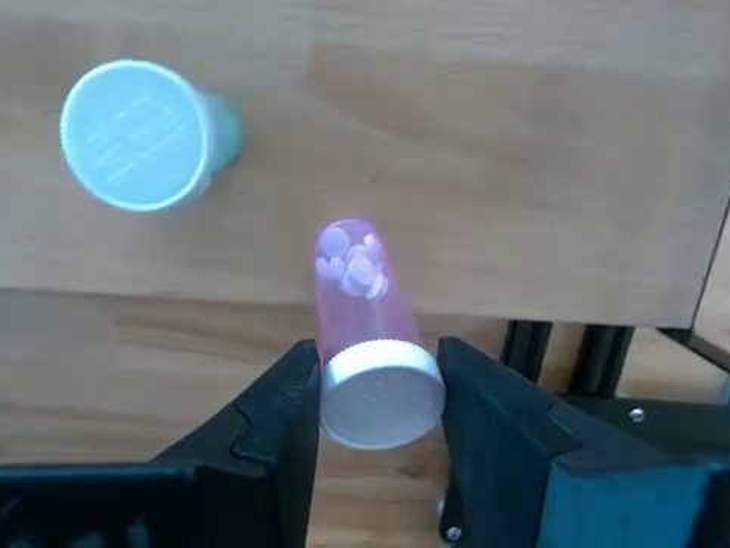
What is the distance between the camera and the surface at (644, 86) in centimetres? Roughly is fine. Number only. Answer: 15
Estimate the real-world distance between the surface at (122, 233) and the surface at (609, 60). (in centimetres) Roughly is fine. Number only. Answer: 16
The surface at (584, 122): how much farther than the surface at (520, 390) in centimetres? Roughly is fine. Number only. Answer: 8
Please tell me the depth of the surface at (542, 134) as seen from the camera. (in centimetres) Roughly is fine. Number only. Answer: 16
